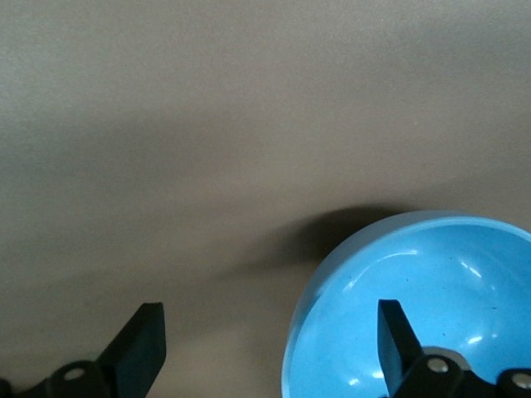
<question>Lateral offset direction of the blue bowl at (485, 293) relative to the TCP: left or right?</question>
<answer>Right</answer>
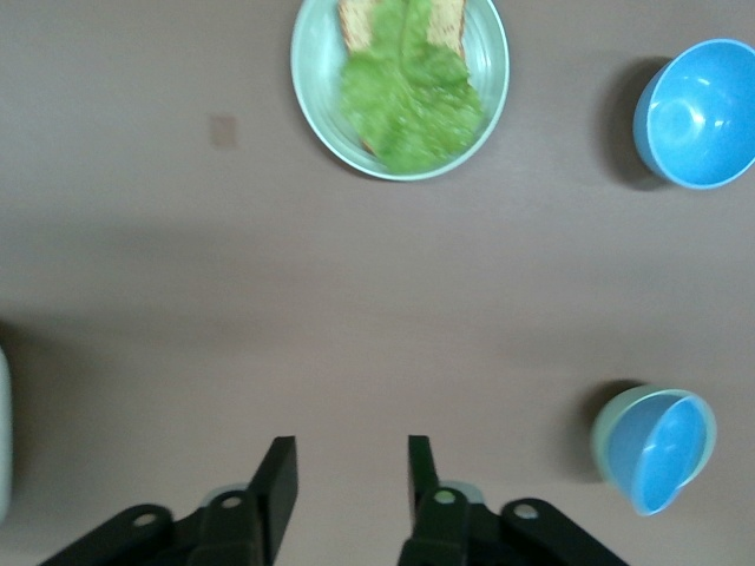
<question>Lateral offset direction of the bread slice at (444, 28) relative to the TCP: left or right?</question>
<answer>Right</answer>
